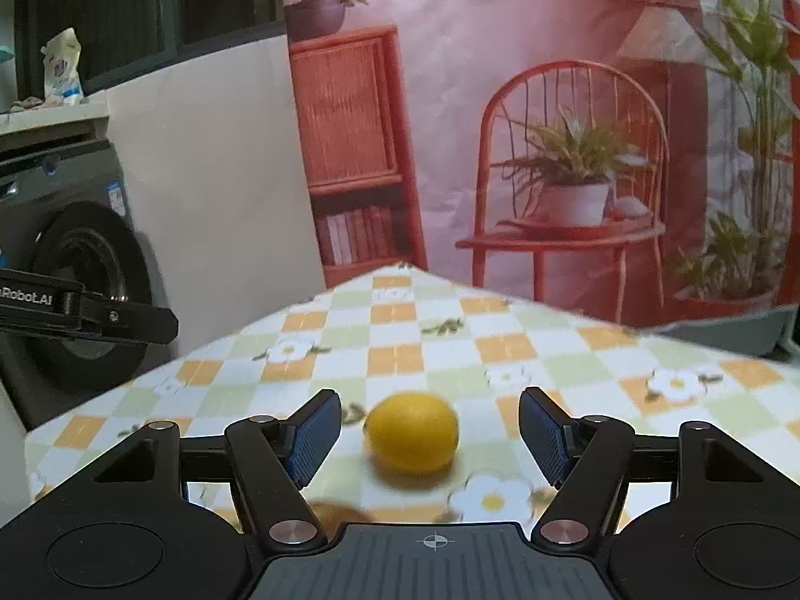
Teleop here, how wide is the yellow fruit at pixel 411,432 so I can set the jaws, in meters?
0.062 meters

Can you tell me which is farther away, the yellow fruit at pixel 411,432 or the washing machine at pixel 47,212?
the washing machine

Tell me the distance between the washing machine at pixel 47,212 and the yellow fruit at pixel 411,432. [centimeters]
102.1 centimeters

